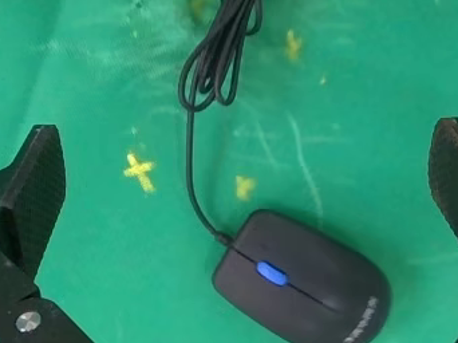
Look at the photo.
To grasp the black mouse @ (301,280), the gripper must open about 0.057 meters.
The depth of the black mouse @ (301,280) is 0.289 meters.
